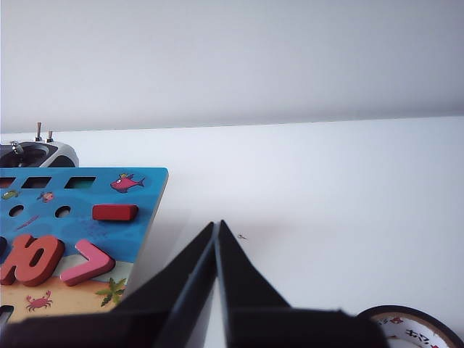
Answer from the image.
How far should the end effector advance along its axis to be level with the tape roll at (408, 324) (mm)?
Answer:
23 mm
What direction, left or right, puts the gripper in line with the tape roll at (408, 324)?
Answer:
Right
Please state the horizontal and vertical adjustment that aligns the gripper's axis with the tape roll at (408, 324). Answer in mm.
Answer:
Right: 108 mm, down: 81 mm
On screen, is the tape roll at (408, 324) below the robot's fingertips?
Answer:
Yes
